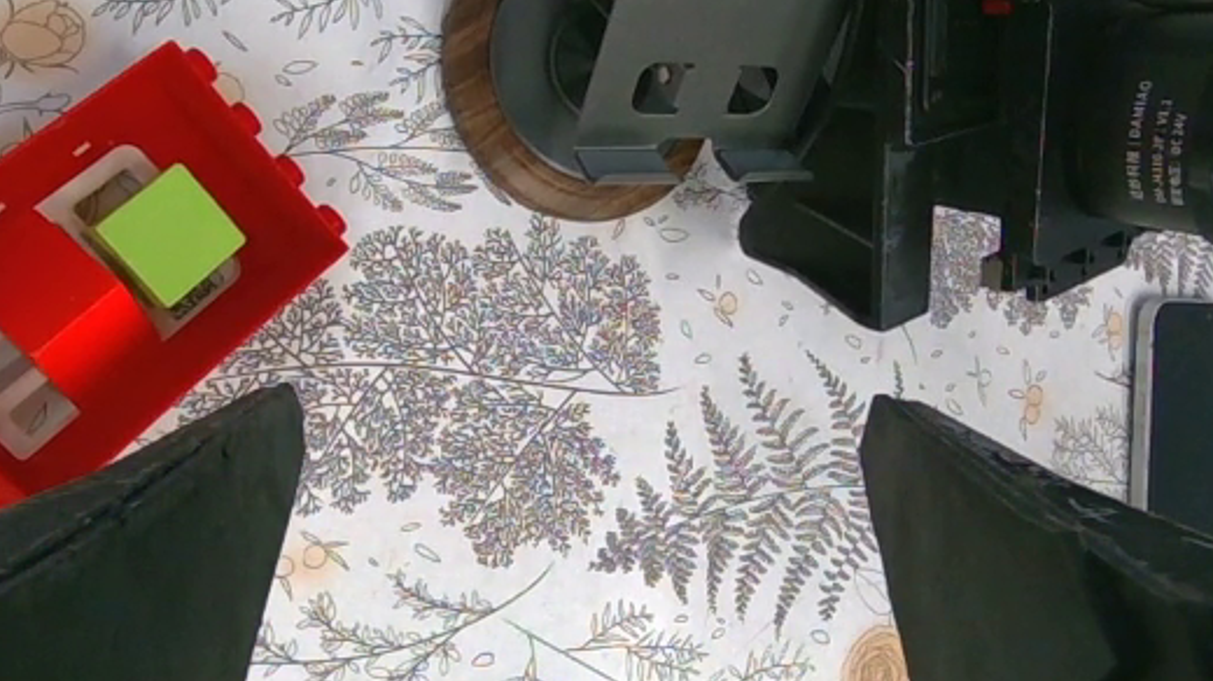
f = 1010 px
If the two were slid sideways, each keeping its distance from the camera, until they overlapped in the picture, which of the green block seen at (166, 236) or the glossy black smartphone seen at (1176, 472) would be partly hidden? the glossy black smartphone
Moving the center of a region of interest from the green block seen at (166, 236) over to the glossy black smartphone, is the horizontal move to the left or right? right
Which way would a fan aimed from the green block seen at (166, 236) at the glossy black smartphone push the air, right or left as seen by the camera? right
